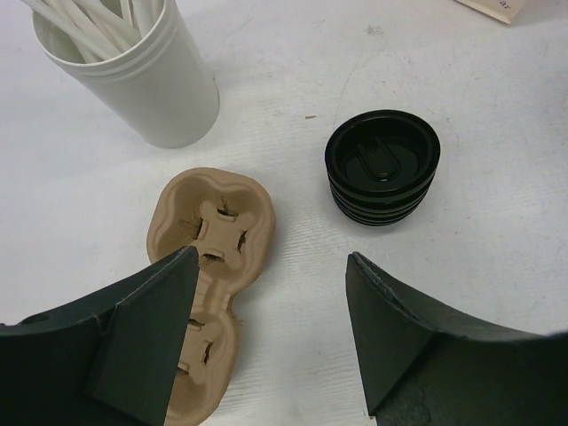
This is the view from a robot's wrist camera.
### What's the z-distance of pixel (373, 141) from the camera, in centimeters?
30.4 cm.

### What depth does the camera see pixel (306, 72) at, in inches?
15.7 in.

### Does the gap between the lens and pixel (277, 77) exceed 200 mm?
Yes.

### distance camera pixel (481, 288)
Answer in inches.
13.1 in.

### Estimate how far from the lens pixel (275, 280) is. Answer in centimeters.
35.3 cm.

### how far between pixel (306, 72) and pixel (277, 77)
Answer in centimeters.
3.4 cm.

